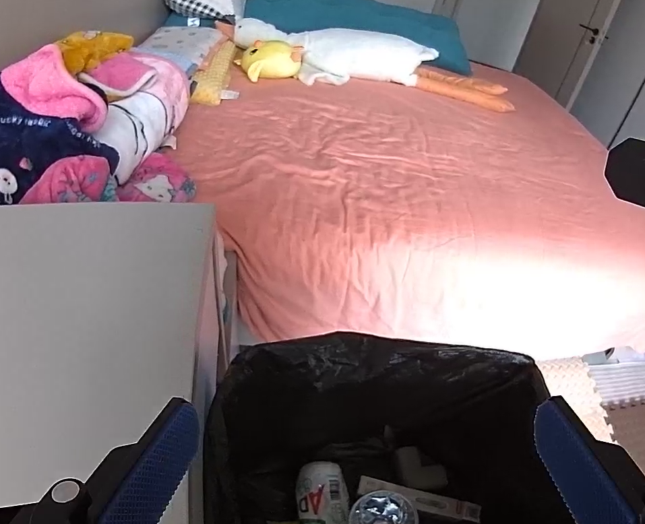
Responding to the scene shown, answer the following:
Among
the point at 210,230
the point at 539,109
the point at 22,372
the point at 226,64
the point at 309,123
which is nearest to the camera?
the point at 22,372

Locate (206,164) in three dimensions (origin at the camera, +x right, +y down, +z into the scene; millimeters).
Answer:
(-261, -221, 889)

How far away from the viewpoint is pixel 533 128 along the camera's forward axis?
4.486 ft

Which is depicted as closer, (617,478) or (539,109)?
(617,478)

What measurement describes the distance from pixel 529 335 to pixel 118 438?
106.3cm

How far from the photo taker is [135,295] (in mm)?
289

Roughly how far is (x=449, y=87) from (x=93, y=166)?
4.483 feet

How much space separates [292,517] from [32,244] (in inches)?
16.14

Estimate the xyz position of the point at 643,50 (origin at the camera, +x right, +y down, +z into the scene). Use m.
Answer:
(1.707, -1.236, 1.555)

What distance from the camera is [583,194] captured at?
3.582 ft

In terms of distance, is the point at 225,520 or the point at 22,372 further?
the point at 225,520

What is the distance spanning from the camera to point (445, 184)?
39.33 inches

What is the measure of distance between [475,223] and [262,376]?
2.293 ft

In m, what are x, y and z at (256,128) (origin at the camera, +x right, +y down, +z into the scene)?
(-0.177, -0.349, 1.042)

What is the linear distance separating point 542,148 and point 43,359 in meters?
1.472

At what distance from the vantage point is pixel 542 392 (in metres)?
0.359

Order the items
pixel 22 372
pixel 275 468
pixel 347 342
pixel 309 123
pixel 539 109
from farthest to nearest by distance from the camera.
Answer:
pixel 539 109, pixel 309 123, pixel 275 468, pixel 347 342, pixel 22 372

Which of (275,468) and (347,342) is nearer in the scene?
(347,342)

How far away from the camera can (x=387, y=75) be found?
1418mm

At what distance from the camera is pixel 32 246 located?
306 mm

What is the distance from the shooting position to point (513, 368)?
388mm

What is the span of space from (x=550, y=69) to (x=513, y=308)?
228.2cm

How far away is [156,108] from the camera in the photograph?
29.57 inches
